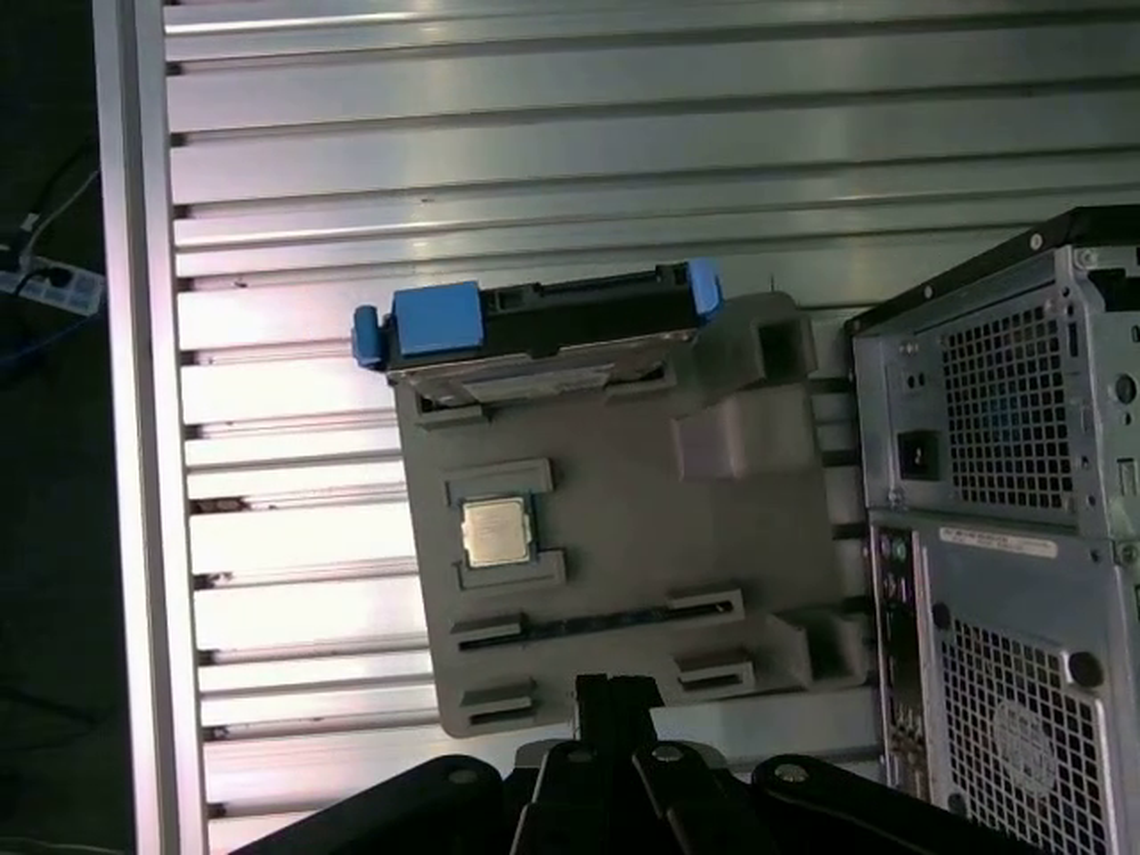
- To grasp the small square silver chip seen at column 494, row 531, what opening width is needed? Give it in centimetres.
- 3.5 centimetres.
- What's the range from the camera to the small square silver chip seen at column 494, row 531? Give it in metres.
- 0.355 metres.
